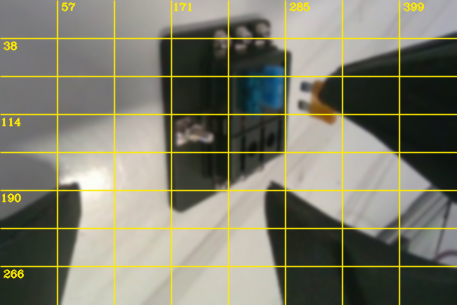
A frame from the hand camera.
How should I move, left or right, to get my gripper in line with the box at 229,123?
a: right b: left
a: right
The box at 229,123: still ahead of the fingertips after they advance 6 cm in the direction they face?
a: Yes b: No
b: No
